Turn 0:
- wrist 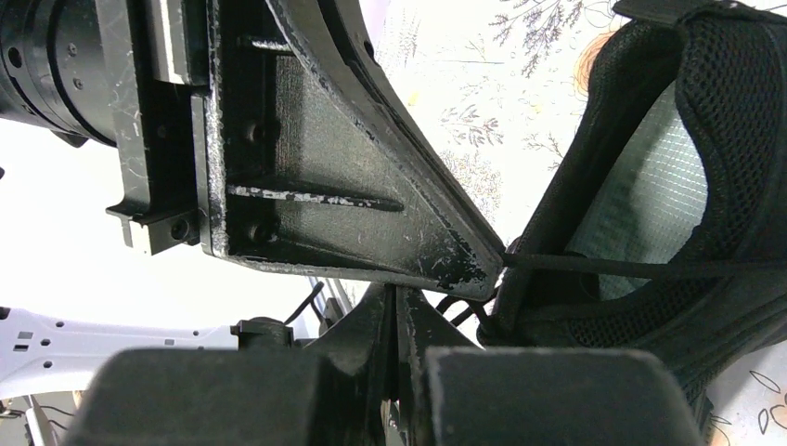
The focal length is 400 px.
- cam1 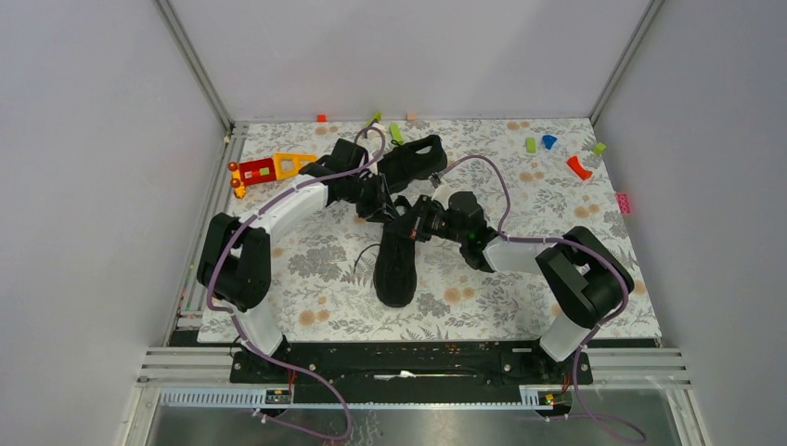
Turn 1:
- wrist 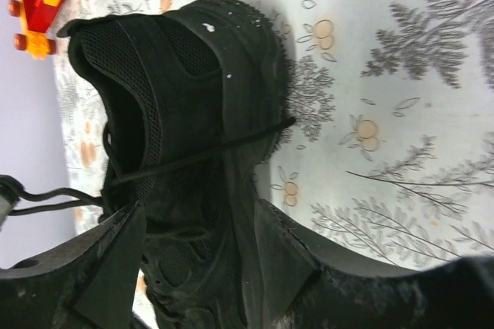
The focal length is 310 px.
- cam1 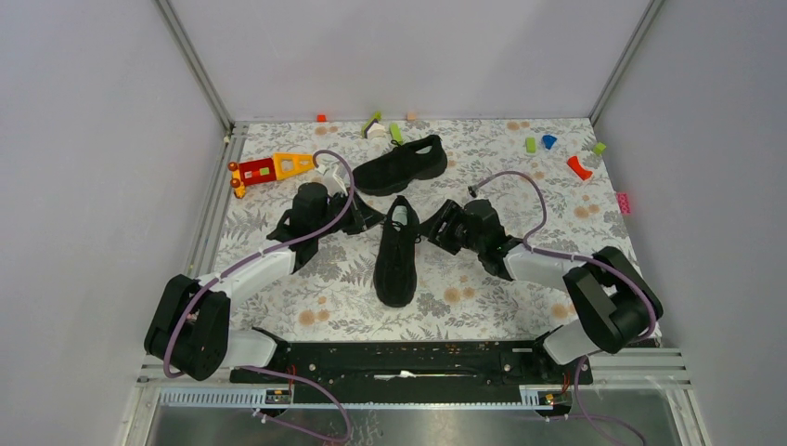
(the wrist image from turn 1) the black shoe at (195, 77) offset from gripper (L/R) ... left by 0.2 centimetres
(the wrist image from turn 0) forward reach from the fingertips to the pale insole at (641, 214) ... 2.0 centimetres
